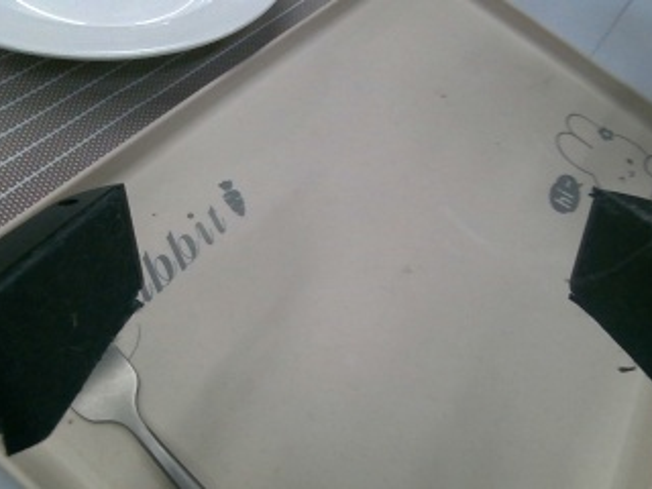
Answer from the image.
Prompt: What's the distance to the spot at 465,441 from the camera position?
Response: 18.3 centimeters

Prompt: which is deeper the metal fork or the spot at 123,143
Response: the spot at 123,143

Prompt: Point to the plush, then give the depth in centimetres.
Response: can't see any plush

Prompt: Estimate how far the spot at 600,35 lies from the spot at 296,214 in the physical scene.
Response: 31.1 centimeters

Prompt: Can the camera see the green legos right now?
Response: no

